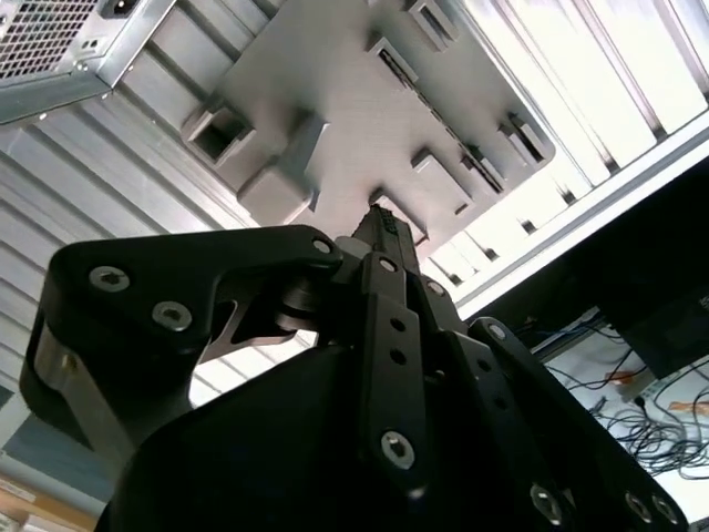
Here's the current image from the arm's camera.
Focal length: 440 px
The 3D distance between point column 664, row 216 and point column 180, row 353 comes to 1403 millimetres.
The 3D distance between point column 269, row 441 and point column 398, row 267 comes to 70 millimetres.
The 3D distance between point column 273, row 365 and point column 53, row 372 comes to 394 millimetres.
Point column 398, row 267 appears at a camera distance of 126 millimetres.
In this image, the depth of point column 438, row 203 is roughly 359 millimetres.
